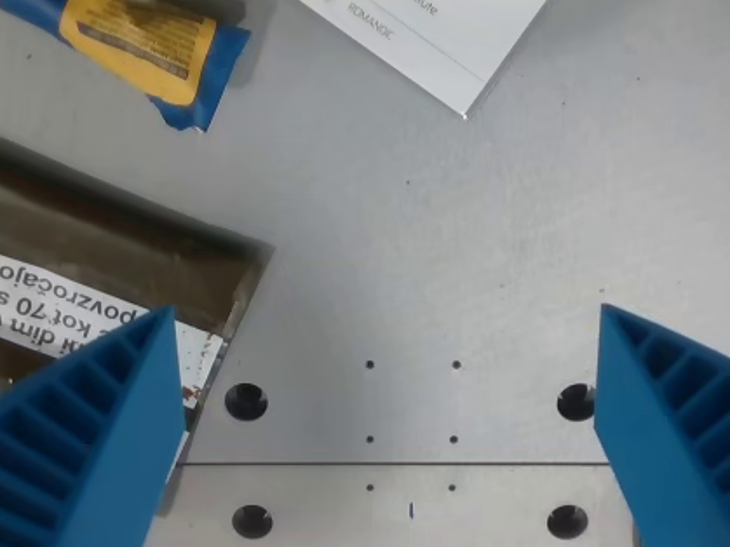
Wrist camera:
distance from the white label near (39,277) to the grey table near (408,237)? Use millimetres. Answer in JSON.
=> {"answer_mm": 145}
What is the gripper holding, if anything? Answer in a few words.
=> Nothing, it's empty
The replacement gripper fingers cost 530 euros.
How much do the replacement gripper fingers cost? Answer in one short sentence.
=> They cost 530 euros.
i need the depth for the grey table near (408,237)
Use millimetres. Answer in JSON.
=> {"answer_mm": 414}
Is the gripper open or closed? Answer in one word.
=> Open
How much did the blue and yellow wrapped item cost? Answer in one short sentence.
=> I can't tell its price from the photo.
